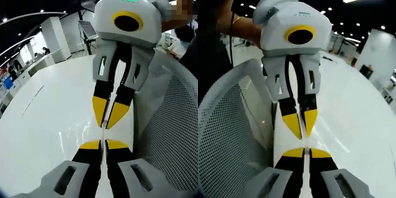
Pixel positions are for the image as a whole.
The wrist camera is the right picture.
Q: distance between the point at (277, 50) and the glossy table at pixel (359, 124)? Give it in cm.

40.3

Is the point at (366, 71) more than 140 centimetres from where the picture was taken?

Yes

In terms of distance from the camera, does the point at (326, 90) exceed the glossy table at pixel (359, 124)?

Yes

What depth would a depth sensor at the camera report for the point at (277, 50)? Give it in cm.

8.4

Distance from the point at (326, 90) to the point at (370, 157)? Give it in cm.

38.0

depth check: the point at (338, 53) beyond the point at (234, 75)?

Yes

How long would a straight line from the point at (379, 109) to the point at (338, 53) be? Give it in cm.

486.8

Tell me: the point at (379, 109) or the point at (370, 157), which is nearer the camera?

point at (370, 157)

